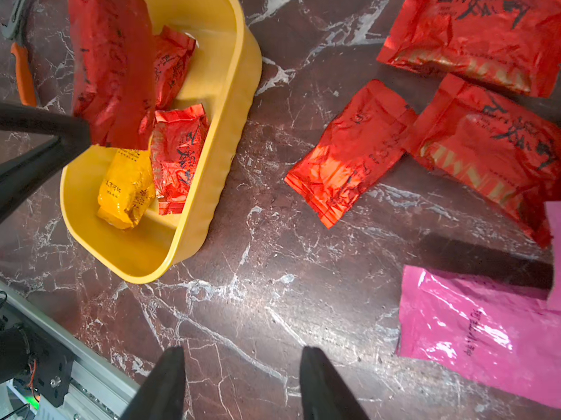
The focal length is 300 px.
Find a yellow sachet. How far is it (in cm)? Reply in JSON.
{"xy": [128, 190], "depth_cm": 30.0}
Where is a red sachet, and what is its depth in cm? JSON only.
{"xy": [472, 29], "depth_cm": 18.2}
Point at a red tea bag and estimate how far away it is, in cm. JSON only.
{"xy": [508, 153], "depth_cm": 17.8}
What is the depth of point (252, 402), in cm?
27.9
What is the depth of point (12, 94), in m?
0.487
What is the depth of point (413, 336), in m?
0.188
